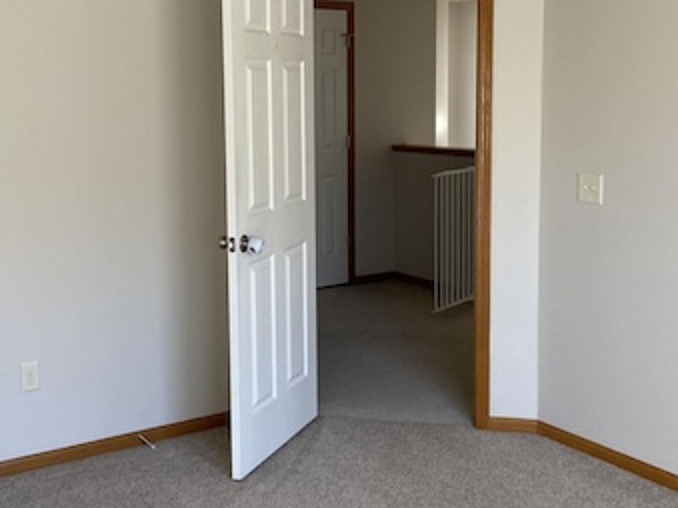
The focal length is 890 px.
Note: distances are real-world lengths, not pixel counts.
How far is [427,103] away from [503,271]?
3.01m

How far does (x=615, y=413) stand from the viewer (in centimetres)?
350

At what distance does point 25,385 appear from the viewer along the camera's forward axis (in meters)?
3.42

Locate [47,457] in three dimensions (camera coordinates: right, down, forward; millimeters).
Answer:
(-1136, 786, 3494)

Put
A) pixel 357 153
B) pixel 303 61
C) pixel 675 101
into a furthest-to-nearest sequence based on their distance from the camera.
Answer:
pixel 357 153 > pixel 303 61 > pixel 675 101

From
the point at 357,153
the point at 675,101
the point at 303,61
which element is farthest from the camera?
the point at 357,153

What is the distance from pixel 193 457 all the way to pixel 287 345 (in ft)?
1.88

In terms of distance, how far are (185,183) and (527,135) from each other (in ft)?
4.64

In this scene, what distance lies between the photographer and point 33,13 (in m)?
3.21

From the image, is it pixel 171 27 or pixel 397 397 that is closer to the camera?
pixel 171 27

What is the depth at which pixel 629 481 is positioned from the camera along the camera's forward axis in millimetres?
3364

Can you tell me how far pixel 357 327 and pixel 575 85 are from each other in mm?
2425

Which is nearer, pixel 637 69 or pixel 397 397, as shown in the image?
pixel 637 69

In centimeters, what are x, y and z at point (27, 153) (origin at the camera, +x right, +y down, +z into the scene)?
(-116, -38, 328)

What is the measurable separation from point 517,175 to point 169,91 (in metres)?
1.46

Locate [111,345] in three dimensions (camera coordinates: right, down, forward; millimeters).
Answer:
(-918, 363, 3596)

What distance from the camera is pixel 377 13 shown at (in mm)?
6331

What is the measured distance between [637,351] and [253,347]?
1.43 metres

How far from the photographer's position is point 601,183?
341cm

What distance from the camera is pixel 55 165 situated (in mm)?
3343

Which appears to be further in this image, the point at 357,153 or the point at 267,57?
the point at 357,153

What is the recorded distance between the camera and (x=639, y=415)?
3402mm

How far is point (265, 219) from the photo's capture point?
3.40 m
